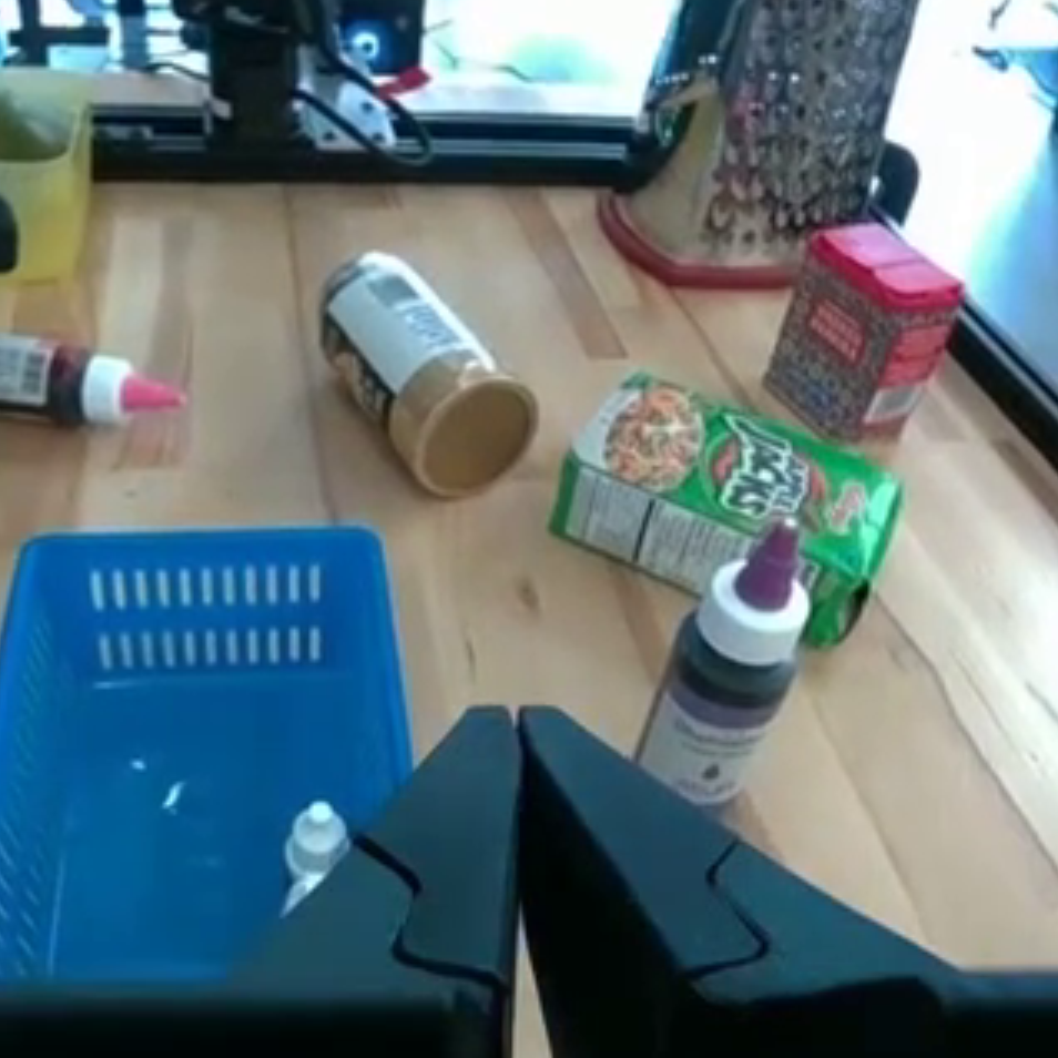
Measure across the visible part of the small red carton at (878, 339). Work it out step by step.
Real size ~ 7.2 cm
Opposite edges: (788, 307), (938, 361)
Size in pixels = sqrt((938 - 788)**2 + (361 - 307)**2) = 159 px
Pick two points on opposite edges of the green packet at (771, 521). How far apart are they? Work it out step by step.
Real size ~ 12.2 cm
Opposite edges: (577, 438), (880, 568)
Size in pixels = sqrt((880 - 577)**2 + (568 - 438)**2) = 330 px
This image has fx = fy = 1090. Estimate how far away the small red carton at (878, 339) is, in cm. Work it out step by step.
Depth = focal length * real size / size in pixels = 1090 * 7.2 / 159 = 49.4 cm
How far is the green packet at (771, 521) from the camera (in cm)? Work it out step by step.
Depth = focal length * real size / size in pixels = 1090 * 12.2 / 330 = 40.3 cm
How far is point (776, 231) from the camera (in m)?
0.615
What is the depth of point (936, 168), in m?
3.146
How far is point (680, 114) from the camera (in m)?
0.599
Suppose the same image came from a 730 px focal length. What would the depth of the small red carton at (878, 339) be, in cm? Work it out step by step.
Depth = focal length * real size / size in pixels = 730 * 7.2 / 159 = 33.1 cm
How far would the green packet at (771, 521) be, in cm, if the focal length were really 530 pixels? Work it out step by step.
Depth = focal length * real size / size in pixels = 530 * 12.2 / 330 = 19.6 cm
